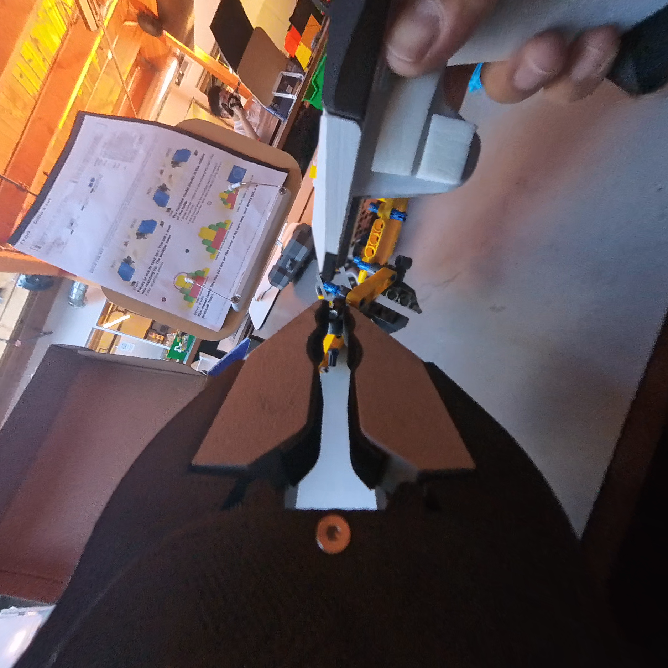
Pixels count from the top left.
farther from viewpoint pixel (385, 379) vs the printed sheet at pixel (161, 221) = the printed sheet at pixel (161, 221)
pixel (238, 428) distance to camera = 3 inches
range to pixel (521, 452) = 3 inches
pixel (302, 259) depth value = 17 inches
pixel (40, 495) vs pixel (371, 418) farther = pixel (40, 495)
